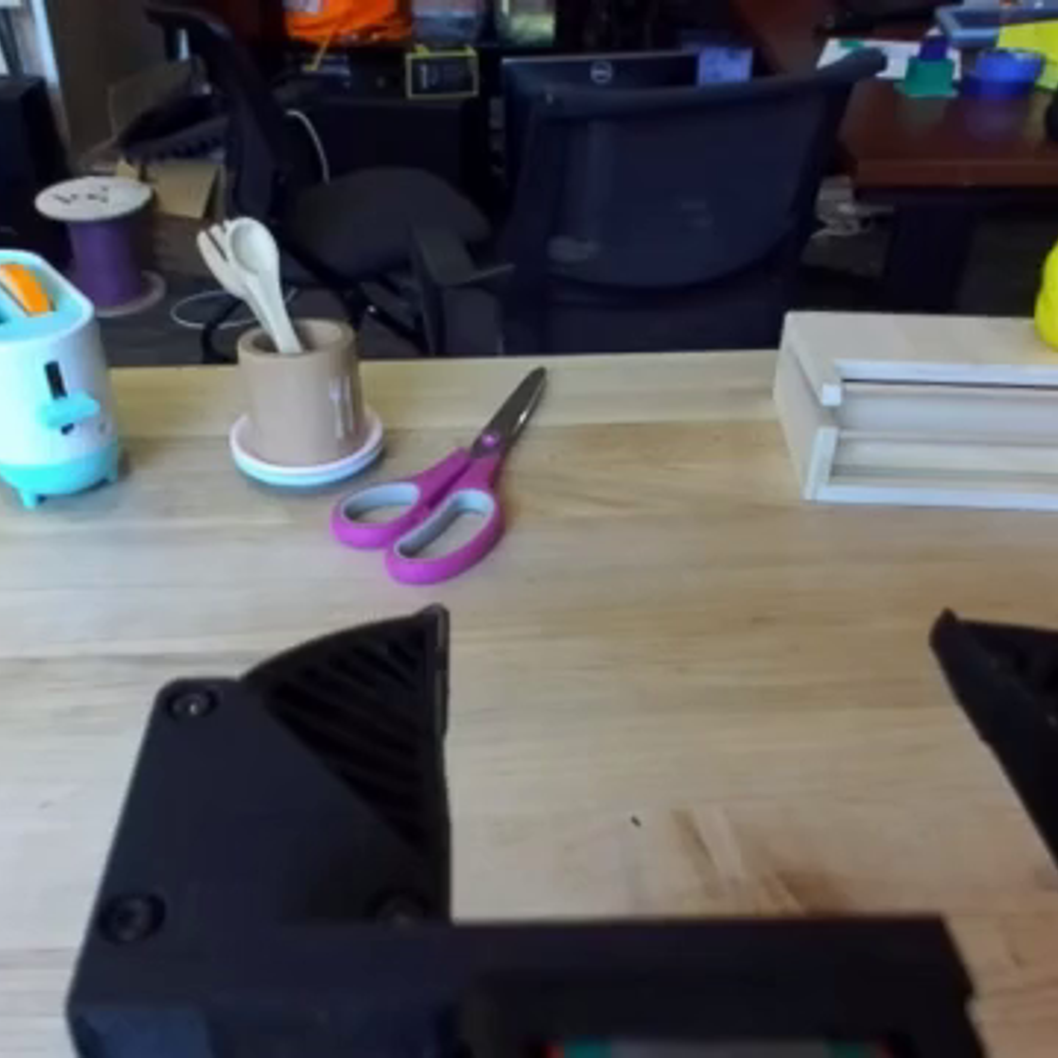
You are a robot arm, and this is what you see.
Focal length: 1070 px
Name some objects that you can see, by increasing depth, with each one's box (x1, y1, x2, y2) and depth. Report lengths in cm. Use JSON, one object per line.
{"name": "purple scissors", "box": [332, 367, 547, 585], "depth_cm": 48.0}
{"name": "brown cup", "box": [238, 320, 367, 467], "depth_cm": 49.8}
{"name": "black office chair", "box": [414, 50, 885, 356], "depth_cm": 143.1}
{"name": "purple spool", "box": [35, 176, 162, 317], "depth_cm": 258.5}

